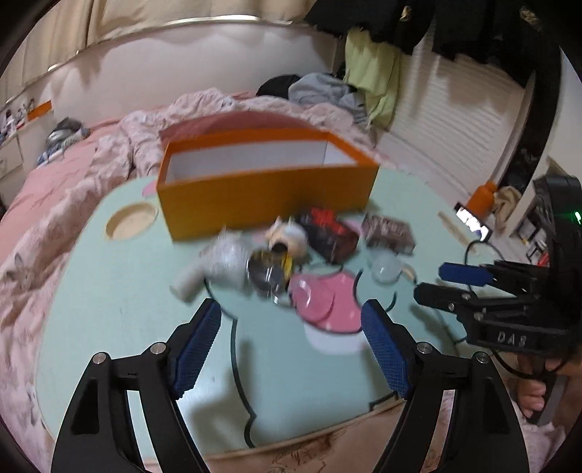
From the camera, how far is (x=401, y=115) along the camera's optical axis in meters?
0.776

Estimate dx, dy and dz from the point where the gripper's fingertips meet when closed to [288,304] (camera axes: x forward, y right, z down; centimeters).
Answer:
(4.2, -0.1, 1.3)

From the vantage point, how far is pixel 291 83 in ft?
3.256

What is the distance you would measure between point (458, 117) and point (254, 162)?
2.480 feet

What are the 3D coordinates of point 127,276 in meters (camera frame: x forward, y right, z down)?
(0.170, -0.153, 0.031)

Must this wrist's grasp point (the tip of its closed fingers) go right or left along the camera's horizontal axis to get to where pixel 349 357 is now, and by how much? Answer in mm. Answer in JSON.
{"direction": "right", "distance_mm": 43}

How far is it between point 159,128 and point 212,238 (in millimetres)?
769

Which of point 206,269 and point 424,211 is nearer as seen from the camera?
point 206,269

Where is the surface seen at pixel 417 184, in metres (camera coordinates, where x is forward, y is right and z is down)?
(0.374, 0.248, -0.115)

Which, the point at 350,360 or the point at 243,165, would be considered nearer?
the point at 350,360

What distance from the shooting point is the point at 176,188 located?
0.554 feet

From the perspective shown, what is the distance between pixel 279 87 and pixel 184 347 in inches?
50.38

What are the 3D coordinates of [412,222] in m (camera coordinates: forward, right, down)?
(0.276, 0.170, -0.030)

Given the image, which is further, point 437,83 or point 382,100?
point 382,100

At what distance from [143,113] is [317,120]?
0.711 meters

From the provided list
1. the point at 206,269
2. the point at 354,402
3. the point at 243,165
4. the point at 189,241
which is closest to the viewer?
the point at 354,402

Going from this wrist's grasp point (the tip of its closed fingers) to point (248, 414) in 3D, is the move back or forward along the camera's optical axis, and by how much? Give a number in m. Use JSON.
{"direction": "back", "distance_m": 0.022}

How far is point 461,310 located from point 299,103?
1193mm

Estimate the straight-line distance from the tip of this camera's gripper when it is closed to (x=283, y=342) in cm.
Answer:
4.0

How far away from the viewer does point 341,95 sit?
0.950 meters

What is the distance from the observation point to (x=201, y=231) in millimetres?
210

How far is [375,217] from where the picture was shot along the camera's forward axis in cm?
23.5

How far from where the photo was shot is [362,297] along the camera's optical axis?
0.600 ft

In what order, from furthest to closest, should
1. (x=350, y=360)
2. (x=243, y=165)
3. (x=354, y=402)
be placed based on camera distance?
(x=243, y=165) → (x=350, y=360) → (x=354, y=402)

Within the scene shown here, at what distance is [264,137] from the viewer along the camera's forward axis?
0.289m

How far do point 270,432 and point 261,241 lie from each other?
170mm

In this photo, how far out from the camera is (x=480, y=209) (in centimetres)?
49.5
